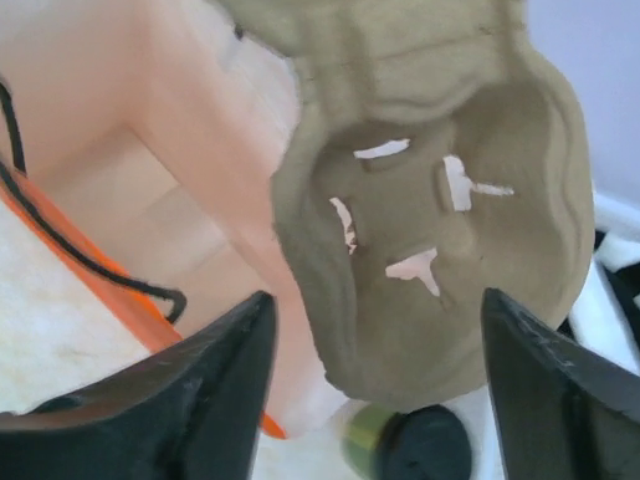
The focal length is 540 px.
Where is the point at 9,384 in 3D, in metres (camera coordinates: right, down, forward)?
(-0.229, 0.107, 0.435)

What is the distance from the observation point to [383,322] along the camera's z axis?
16.4 cm

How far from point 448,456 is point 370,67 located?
14.51 inches

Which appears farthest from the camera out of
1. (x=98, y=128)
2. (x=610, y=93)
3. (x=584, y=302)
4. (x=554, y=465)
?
(x=610, y=93)

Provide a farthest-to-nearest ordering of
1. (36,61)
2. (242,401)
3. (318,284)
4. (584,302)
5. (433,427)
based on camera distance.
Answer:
(584,302) → (433,427) → (36,61) → (318,284) → (242,401)

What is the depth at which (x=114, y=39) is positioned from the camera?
31.0cm

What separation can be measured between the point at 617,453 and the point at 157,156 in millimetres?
471

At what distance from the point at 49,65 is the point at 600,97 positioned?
59.0 centimetres

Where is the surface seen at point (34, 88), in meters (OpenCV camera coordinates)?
(-0.151, -0.081, 0.306)

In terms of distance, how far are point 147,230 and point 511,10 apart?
405 mm

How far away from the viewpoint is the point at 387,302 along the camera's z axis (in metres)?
0.166

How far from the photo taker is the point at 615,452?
61 millimetres

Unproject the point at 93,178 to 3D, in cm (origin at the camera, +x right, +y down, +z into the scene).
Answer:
(-18.6, -5.2, 47.4)

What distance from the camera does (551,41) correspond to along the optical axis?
0.639 meters

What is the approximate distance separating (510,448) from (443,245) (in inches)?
2.72

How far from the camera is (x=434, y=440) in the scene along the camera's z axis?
1.365ft

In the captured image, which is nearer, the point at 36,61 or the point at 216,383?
the point at 216,383

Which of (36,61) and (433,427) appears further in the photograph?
(433,427)

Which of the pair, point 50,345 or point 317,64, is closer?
point 317,64

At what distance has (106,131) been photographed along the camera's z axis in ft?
1.518

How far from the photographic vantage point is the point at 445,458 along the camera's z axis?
41.7 cm

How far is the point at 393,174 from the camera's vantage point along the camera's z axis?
157 mm
